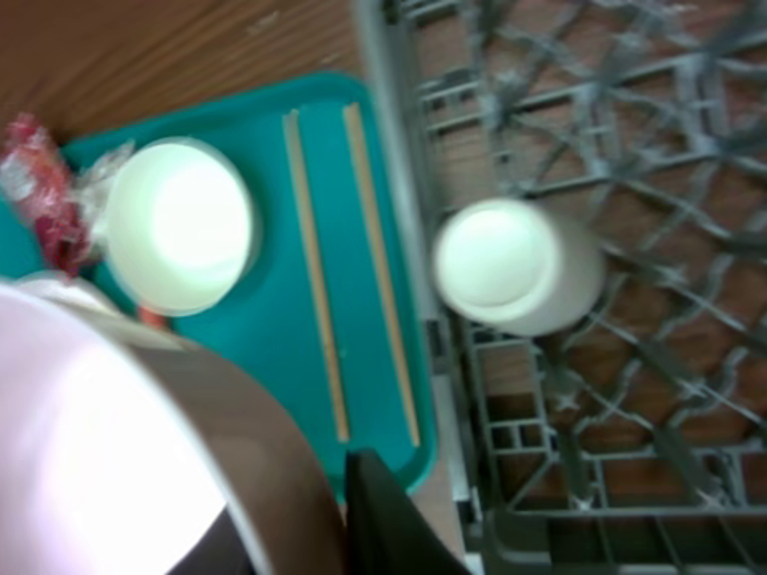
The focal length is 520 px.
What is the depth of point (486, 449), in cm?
33.4
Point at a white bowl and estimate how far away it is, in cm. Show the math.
Position in the image: (181, 206)
Edges: (121, 169), (235, 283)
Size in pixels = √((235 - 121)² + (283 - 169)²) = 161 px
True size ≈ 11.7 cm
Depth = focal length × true size / size in pixels = 520 × 11.7 / 161 = 37.8 cm
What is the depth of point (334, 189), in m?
0.369
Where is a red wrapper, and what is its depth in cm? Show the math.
Position in the image: (31, 173)
Edges: (6, 133), (84, 257)
Size in pixels = √((84 - 6)² + (257 - 133)²) = 146 px
True size ≈ 11.8 cm
Depth = focal length × true size / size in pixels = 520 × 11.8 / 146 = 42.0 cm
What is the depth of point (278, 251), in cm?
38.8
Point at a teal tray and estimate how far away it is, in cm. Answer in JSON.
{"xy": [258, 328], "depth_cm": 40.1}
